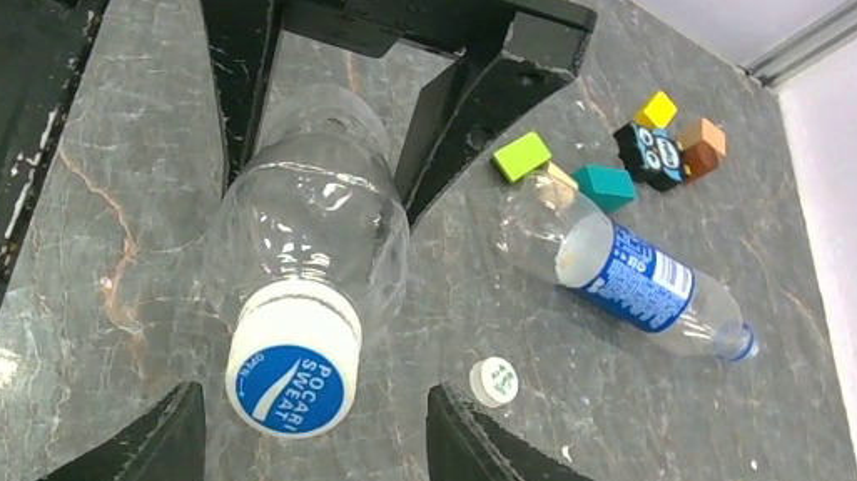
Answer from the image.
If the bottle located at 308,237 and the small white cap located at 490,376 are sorted by x with reverse=False, which ends up last, the bottle located at 308,237 or the small white cap located at 490,376?
Answer:
the small white cap
From the camera's angle, does the small white cap located at 490,376 head right if it's pushed at the bottle located at 308,237?
Answer:
no
Stretching a string straight from the camera to each, which of the small white cap located at 490,376 or the bottle located at 308,237 needs more string?
Answer:
the small white cap
